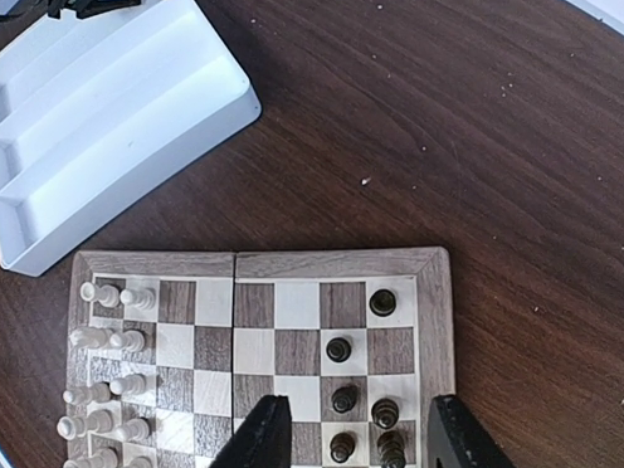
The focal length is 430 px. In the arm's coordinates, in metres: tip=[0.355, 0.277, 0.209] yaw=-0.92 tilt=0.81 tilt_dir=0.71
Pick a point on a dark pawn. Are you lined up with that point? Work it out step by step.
Dark pawn: at (384, 412)
Spot straight below the gripper: (375, 380)
Offset right in the image ≈ 0.005 m
Offset up in the image ≈ -0.020 m
Image right, in the arm's axes = (cos(yaw), sin(yaw)) = (cos(-0.92), sin(-0.92)) = (0.606, -0.796)
Image up, in the arm's axes = (-sin(yaw), cos(yaw)) = (0.796, 0.606)
Move = offset right * image right + offset up * image up = 0.005 * (0.606, -0.796) + (-0.020) * (0.796, 0.606) = (-0.013, -0.016) m
Target = tip + move = (0.355, 0.277) + (-0.013, -0.016) = (0.342, 0.261) m
Distance to move = sqrt((-0.013)^2 + (-0.016)^2) = 0.021 m
Lined up (within 0.02 m)? 0.021 >= 0.02, so no
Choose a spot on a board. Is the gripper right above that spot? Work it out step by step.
Board: at (238, 330)
Spot straight below the gripper: (375, 380)
Offset right in the image ≈ -0.090 m
Offset up in the image ≈ 0.032 m
Image right, in the arm's axes = (cos(yaw), sin(yaw)) = (cos(-0.92), sin(-0.92)) = (0.606, -0.796)
Image up, in the arm's axes = (-sin(yaw), cos(yaw)) = (0.796, 0.606)
Move = offset right * image right + offset up * image up = -0.090 * (0.606, -0.796) + 0.032 * (0.796, 0.606) = (-0.029, 0.091) m
Target = tip + move = (0.355, 0.277) + (-0.029, 0.091) = (0.326, 0.368) m
Distance to move = sqrt((-0.029)^2 + 0.091^2) = 0.096 m
Lined up (within 0.02 m)? 0.096 >= 0.02, so no
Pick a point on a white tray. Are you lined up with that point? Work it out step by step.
White tray: at (101, 105)
Spot straight below the gripper: (375, 380)
Offset right in the image ≈ -0.260 m
Offset up in the image ≈ 0.235 m
Image right, in the arm's axes = (cos(yaw), sin(yaw)) = (cos(-0.92), sin(-0.92)) = (0.606, -0.796)
Image up, in the arm's axes = (-sin(yaw), cos(yaw)) = (0.796, 0.606)
Move = offset right * image right + offset up * image up = -0.260 * (0.606, -0.796) + 0.235 * (0.796, 0.606) = (0.029, 0.349) m
Target = tip + move = (0.355, 0.277) + (0.029, 0.349) = (0.384, 0.626) m
Distance to move = sqrt(0.029^2 + 0.349^2) = 0.350 m
Lined up (within 0.02 m)? 0.350 >= 0.02, so no
